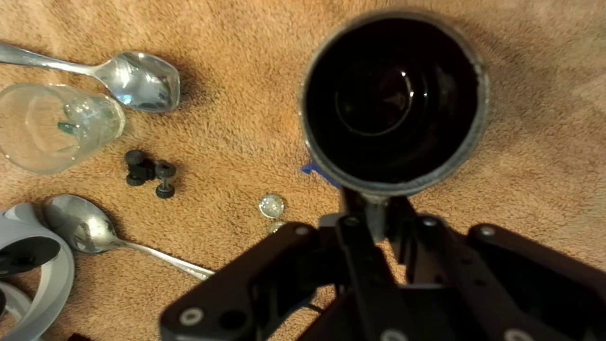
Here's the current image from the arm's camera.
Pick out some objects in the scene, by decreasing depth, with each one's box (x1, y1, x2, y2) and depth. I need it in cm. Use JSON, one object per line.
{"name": "metal spoon", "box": [44, 195, 214, 280], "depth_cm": 26.9}
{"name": "black plastic wheel part", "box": [126, 174, 146, 187], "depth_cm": 25.2}
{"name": "black plastic wheel part", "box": [156, 184, 175, 199], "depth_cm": 24.8}
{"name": "black plastic wheel part", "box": [125, 150, 146, 165], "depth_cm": 24.3}
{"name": "black plastic wheel part", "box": [155, 161, 176, 179], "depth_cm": 24.1}
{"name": "metal spoon", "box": [0, 42, 180, 112], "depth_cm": 22.2}
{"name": "clear glass cup", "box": [0, 83, 125, 174], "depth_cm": 22.2}

